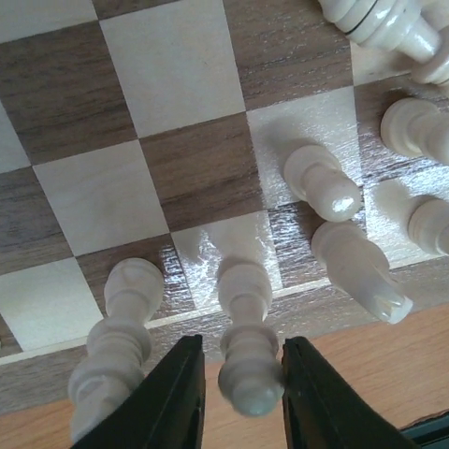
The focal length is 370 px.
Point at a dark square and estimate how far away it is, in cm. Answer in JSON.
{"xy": [53, 79], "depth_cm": 9.2}
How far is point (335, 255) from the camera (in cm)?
10.3
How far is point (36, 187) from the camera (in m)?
0.103
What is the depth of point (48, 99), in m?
0.094
